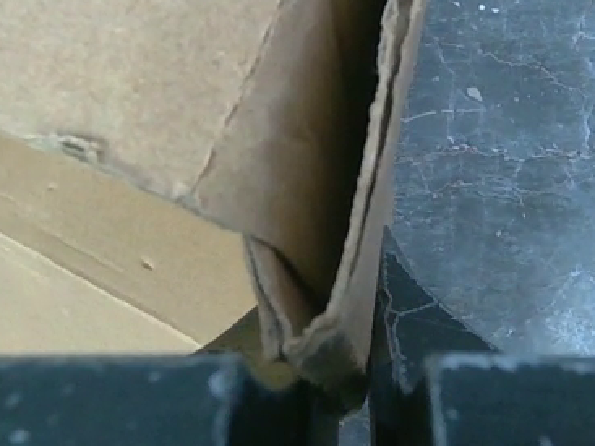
Q: How far is the surface at [516, 127] from me, looking through this camera? Report lengths in centimeters.
A: 31.6
Q: Please report the distance between the lens and the surface at [430, 148]. Report lengths in centimeters.
A: 33.2
Q: I'd like the distance from the camera to the surface at [458, 65]. Report lengths in centimeters.
A: 32.6
Q: the depth at the surface at [555, 305]? Report lengths in centimeters.
A: 31.1
Q: Depth of the surface at [462, 94] from the viewer? Report lengths in centimeters.
A: 32.5
